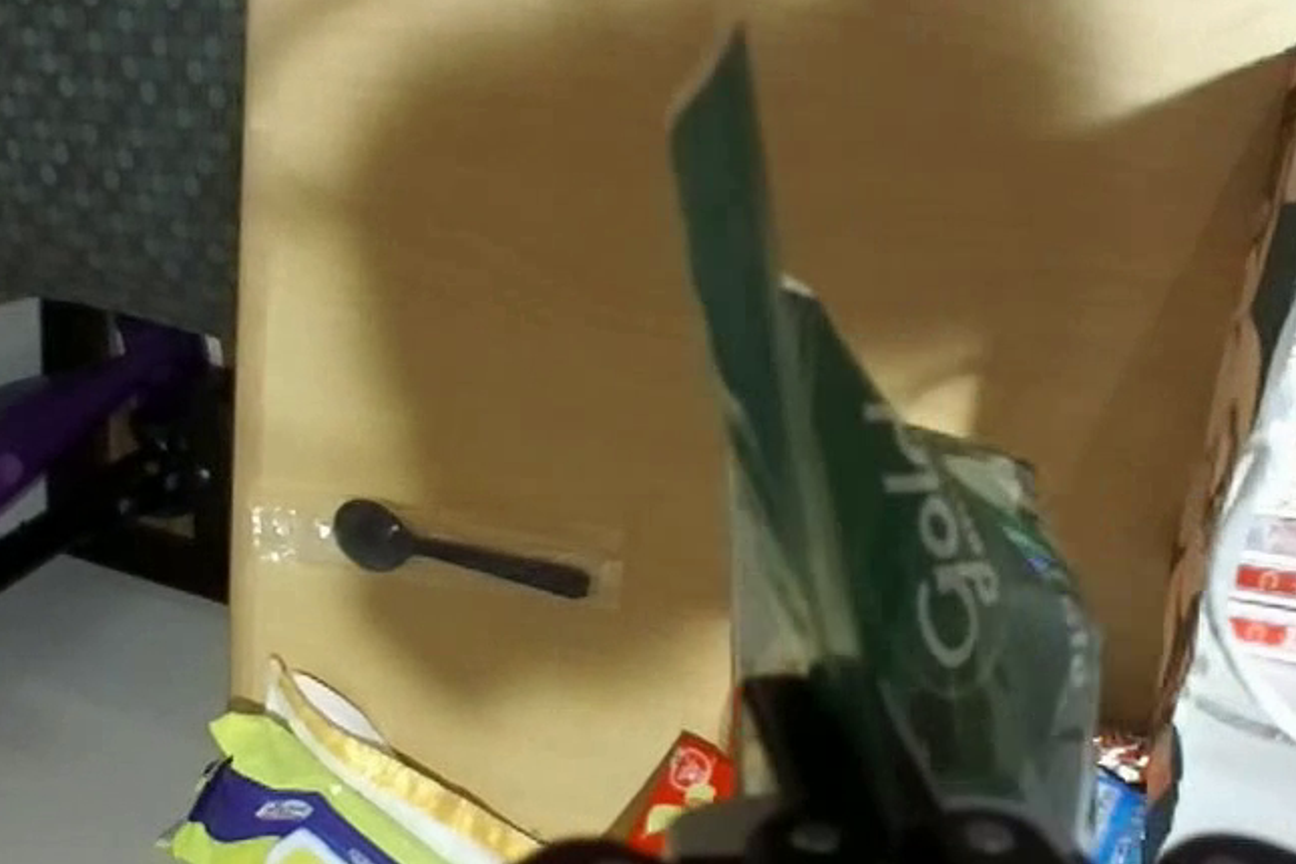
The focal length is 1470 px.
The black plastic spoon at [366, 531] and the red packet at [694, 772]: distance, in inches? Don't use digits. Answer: Eight inches
